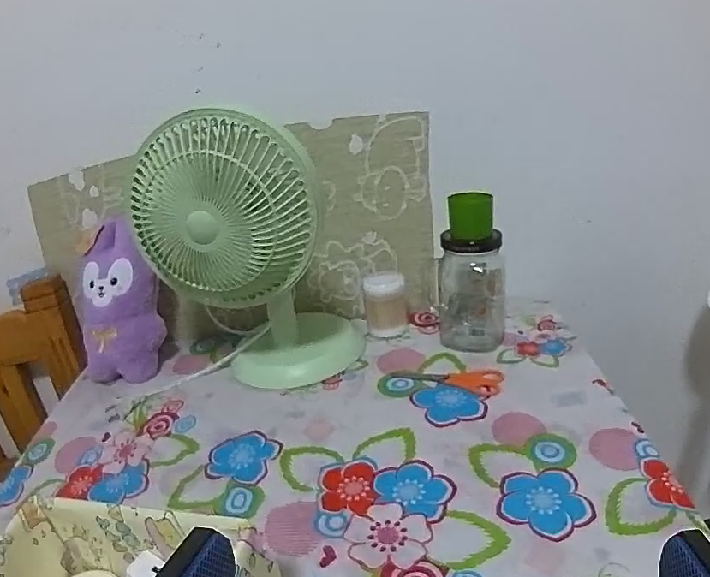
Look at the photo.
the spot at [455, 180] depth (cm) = 71.0
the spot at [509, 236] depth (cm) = 73.6
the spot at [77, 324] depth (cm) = 77.3
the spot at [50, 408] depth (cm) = 83.1
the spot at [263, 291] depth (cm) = 56.0
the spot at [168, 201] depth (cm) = 50.6
